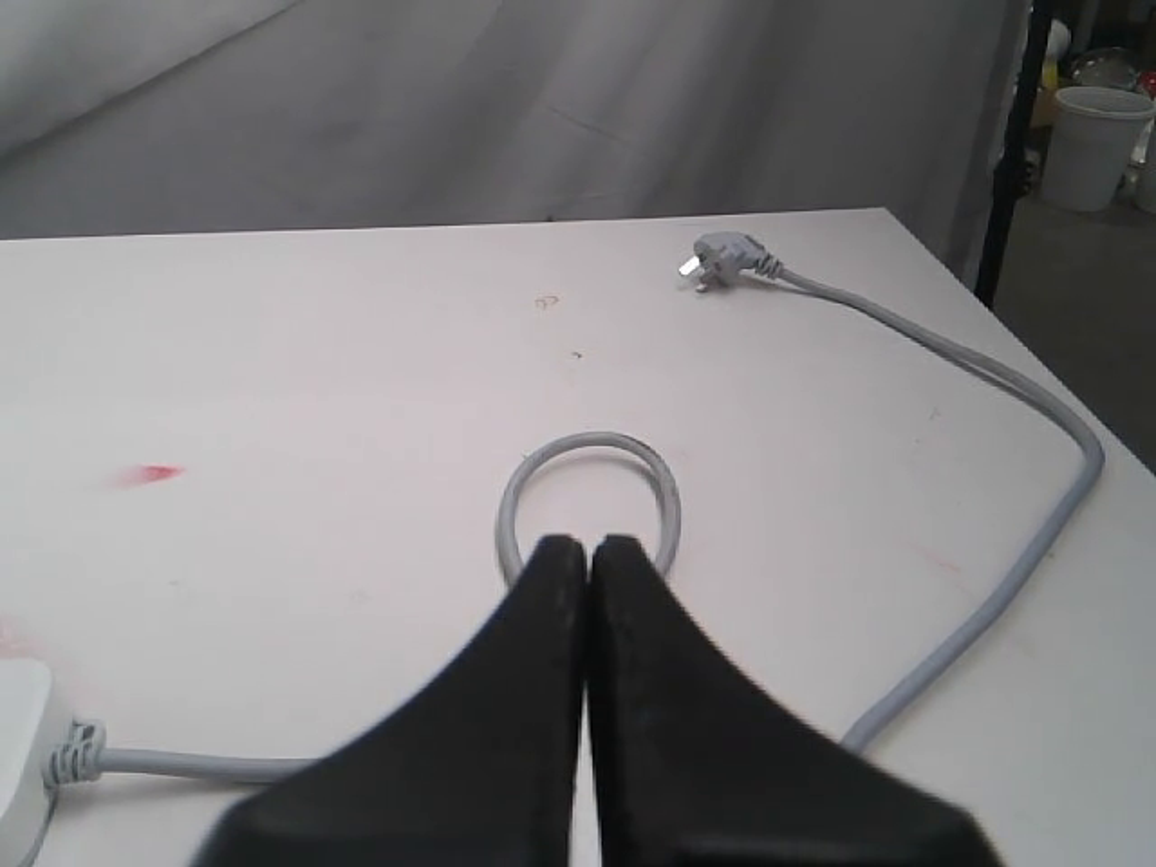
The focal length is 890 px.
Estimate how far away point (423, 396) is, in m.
0.486
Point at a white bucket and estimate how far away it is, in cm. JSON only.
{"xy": [1095, 145], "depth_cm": 267.3}
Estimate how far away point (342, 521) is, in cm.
40.2
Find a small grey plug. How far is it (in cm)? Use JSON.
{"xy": [721, 262], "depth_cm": 58.0}
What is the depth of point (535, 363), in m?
0.515
